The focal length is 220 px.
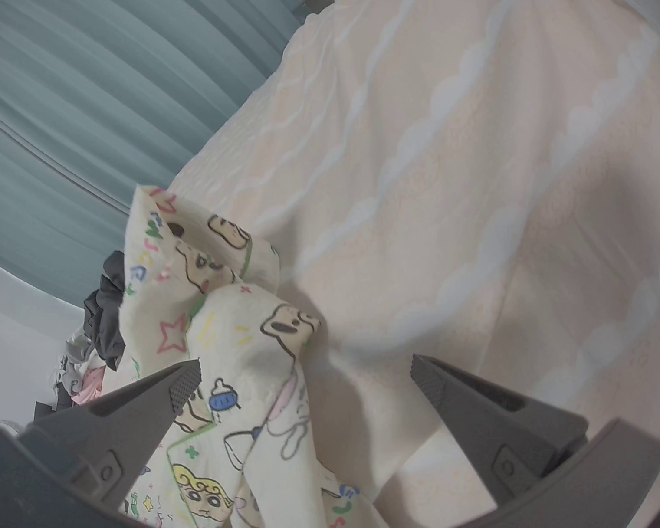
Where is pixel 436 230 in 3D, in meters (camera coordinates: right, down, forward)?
(0.048, -0.015, 0.097)

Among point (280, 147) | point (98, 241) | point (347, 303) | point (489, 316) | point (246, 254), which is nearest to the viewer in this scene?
point (489, 316)

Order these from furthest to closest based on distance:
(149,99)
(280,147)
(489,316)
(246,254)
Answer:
(149,99) > (280,147) > (246,254) > (489,316)

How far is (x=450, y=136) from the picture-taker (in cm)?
9.4

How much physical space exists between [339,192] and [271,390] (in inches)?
5.36

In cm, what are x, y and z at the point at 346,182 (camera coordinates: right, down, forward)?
(1.3, -6.0, 16.2)

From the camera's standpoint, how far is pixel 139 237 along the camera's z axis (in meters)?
0.099

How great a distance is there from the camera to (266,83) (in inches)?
26.04

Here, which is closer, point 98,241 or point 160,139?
point 160,139

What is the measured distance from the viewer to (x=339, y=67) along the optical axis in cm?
16.7

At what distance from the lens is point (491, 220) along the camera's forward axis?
0.076 meters

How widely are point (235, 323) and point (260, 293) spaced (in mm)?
26

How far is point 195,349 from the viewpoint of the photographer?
0.346 feet

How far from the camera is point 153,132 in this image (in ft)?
2.958

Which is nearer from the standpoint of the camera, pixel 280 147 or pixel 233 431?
pixel 233 431

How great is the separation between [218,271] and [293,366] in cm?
7.6

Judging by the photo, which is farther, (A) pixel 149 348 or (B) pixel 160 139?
(B) pixel 160 139

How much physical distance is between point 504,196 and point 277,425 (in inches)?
5.02

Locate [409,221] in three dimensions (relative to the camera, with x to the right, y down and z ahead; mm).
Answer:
(41, -21, 111)

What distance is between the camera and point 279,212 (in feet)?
0.698

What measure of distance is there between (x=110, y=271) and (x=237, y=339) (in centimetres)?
58.7

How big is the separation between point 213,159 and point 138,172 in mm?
997

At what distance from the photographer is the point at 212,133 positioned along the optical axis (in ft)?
3.455
